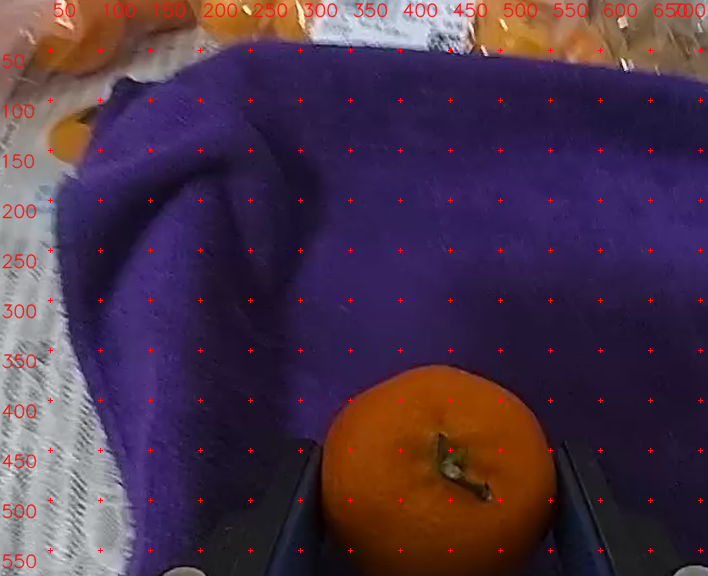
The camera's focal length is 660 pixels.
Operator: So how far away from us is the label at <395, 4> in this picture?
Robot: 0.230 m.
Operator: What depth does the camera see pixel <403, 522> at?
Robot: 0.097 m.
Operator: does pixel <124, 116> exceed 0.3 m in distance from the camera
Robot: No.
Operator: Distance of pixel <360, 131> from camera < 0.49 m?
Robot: Yes.
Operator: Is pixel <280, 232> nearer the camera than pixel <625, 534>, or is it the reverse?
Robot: Pixel <625, 534>.
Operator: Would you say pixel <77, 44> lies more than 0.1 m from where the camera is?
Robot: Yes.
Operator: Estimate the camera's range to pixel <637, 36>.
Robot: 0.236 m.
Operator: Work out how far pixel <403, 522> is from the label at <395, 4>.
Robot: 0.194 m.
